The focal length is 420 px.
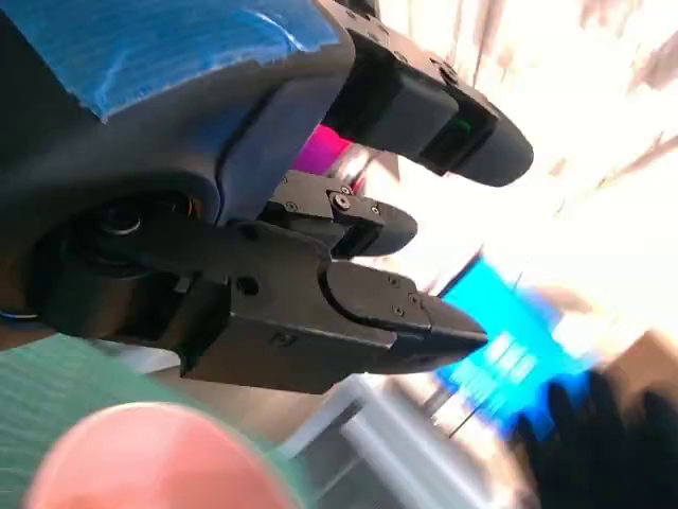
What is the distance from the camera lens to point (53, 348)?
1.240 ft

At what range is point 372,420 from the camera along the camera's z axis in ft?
3.53

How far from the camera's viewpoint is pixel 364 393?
1101mm

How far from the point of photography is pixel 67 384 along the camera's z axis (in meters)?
0.36

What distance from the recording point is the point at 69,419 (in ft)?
1.10

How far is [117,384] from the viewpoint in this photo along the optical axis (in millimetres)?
411

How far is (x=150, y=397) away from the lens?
17.29 inches

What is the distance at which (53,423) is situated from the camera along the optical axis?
31.9 centimetres

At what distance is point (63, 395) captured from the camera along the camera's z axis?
1.140ft
